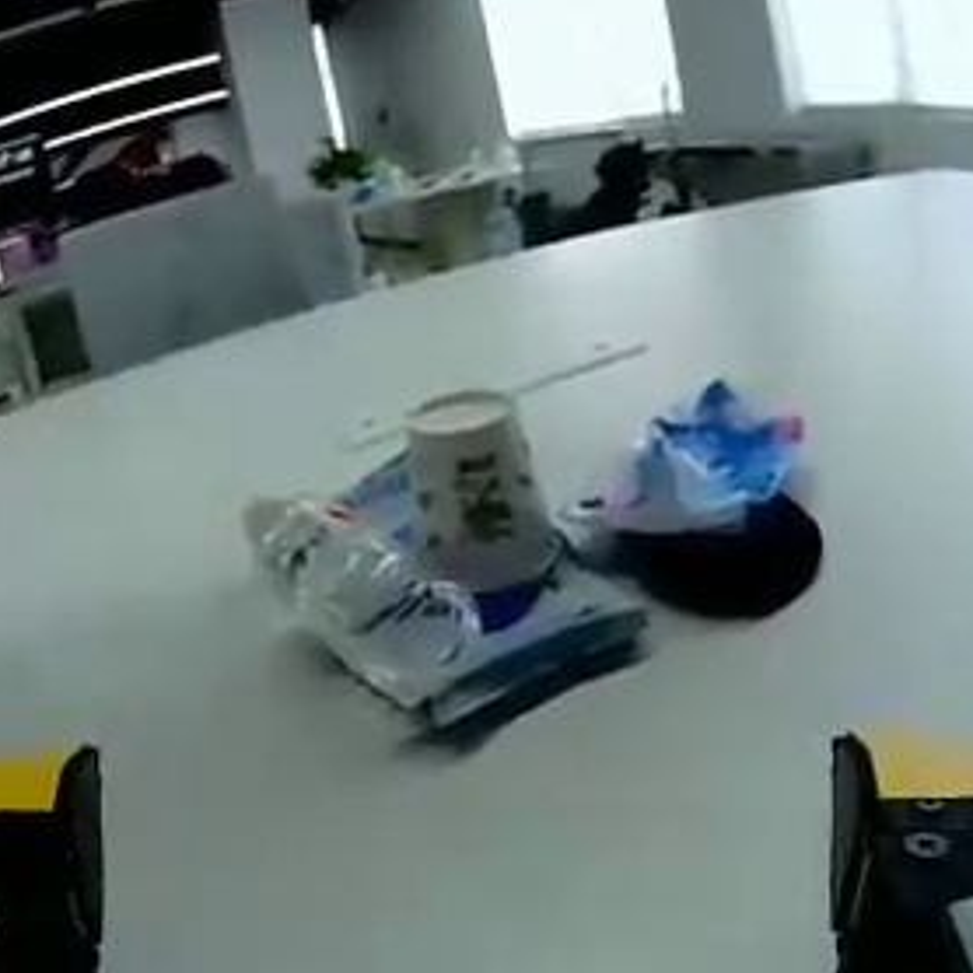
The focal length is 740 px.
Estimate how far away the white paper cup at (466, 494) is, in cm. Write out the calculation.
Actual size ≈ 5.7 cm
Edges: (416, 511), (533, 474)
Size in pixels = √((533 - 416)² + (511 - 474)²) = 123 px
Distance = focal length · actual size / size in pixels = 740 · 5.7 / 123 = 34.3 cm
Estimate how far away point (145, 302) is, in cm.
126.4
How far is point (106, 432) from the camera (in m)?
0.78
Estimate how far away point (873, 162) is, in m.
2.25
